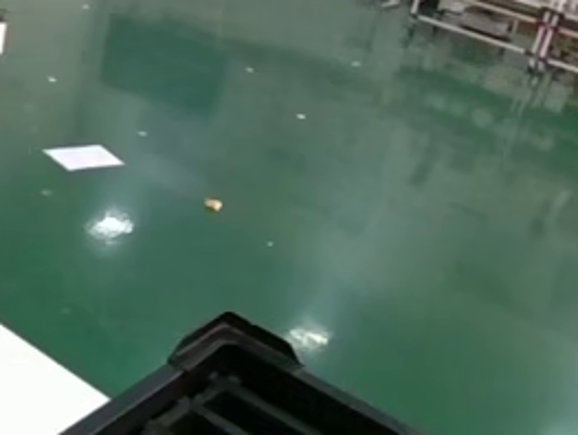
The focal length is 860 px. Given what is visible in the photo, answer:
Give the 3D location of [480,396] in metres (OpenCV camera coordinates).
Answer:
(0.500, 0.474, 2.366)

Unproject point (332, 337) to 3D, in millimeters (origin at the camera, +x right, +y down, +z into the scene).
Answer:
(117, 333, 2443)

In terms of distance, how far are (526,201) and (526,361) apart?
1.422m

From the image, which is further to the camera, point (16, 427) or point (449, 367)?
point (449, 367)

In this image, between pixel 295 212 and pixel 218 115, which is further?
pixel 218 115

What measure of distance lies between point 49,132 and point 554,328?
1.941 meters

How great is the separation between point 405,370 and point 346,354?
16.5 cm

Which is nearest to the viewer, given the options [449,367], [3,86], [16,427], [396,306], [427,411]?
[16,427]

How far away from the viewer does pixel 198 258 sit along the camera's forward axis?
2.667 metres

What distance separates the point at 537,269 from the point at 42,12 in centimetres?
308.0

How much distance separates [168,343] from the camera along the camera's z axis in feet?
7.241

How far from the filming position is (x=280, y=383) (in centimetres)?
64.3

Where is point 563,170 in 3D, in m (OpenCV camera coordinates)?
(1.349, -0.237, 4.438)

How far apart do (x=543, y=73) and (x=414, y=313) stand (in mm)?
4124

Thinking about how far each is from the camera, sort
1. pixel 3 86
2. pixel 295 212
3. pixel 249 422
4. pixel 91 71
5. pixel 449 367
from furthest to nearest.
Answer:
pixel 91 71
pixel 3 86
pixel 295 212
pixel 449 367
pixel 249 422

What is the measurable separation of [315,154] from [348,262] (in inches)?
37.97

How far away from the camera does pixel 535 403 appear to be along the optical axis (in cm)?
241.0

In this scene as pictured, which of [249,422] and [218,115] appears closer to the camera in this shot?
[249,422]

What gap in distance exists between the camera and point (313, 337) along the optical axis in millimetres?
2413

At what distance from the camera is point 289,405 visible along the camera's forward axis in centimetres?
64.0

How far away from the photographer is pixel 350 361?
2.349 metres

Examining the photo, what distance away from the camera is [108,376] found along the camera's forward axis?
2.019 meters

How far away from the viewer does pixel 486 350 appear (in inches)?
102.31
